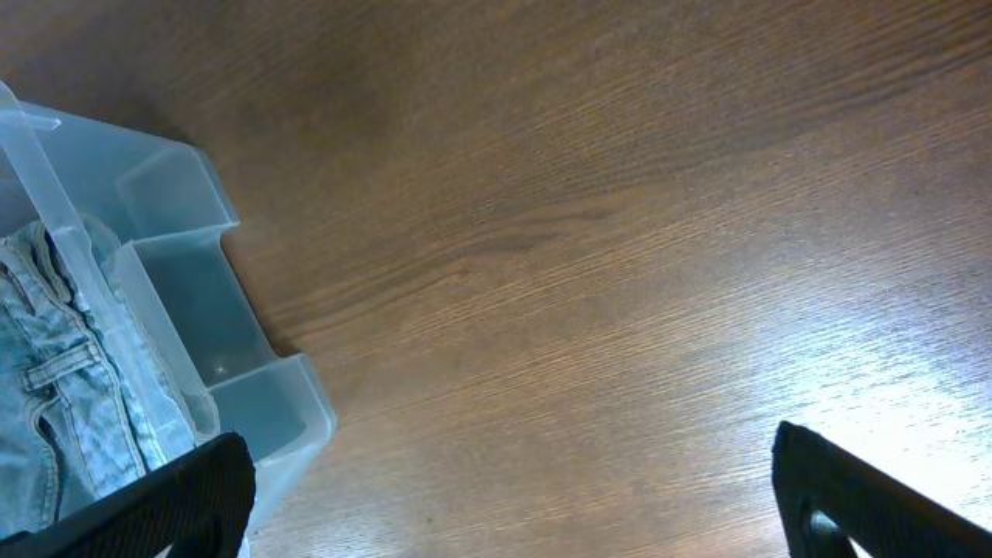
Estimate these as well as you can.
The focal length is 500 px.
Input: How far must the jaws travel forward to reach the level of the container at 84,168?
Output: Around 228 millimetres forward.
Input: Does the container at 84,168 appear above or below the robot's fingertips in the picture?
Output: The container at 84,168 appears above the robot's fingertips in the picture.
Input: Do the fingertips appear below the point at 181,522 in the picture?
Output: No.
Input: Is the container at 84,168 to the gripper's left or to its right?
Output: Pretty sure it's left.
